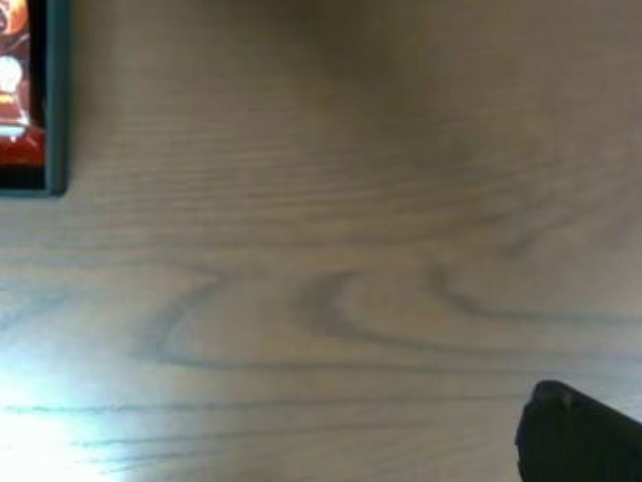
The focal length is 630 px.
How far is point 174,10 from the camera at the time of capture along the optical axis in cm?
32.4

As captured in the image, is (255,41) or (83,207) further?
(255,41)

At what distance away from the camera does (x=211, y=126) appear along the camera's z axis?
337 mm

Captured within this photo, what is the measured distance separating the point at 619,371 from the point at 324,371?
0.201m

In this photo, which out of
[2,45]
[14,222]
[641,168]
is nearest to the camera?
[2,45]

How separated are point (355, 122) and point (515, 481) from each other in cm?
24.6

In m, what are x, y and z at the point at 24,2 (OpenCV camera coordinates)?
(-0.117, -0.095, 0.228)

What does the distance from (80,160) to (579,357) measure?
331 mm

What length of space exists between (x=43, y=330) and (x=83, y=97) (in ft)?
0.413

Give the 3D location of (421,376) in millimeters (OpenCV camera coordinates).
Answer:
(58, 81, 395)

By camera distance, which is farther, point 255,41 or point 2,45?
point 255,41

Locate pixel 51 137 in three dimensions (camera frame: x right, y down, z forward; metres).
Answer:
(-0.116, -0.044, 0.254)

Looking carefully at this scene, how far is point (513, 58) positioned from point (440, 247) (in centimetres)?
12.4

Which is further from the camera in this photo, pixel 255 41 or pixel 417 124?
pixel 417 124

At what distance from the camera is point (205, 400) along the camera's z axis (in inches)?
13.78

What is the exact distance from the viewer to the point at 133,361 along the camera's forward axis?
33.4 cm

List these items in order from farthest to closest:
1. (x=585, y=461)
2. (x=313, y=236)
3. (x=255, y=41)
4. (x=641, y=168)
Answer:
(x=641, y=168), (x=313, y=236), (x=255, y=41), (x=585, y=461)

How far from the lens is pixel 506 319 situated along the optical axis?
0.412 metres

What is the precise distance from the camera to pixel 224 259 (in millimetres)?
346

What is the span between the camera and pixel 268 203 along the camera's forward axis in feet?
1.157

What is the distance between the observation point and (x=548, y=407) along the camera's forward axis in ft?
0.317

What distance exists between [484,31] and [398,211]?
0.121 m

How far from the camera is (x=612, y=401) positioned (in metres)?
0.445
